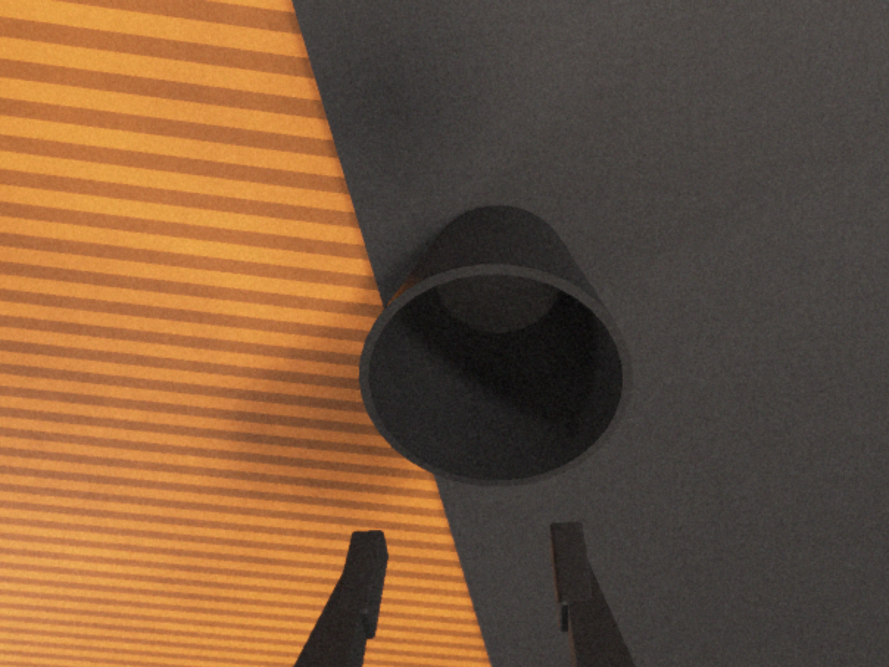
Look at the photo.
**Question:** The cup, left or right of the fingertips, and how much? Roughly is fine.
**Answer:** 8 millimeters right

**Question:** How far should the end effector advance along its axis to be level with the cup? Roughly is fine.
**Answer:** approximately 122 millimeters

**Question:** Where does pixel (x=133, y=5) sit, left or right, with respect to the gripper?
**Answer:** left

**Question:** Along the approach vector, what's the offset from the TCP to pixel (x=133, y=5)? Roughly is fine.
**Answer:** approximately 145 millimeters

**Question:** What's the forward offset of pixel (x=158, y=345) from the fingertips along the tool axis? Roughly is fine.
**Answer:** approximately 148 millimeters

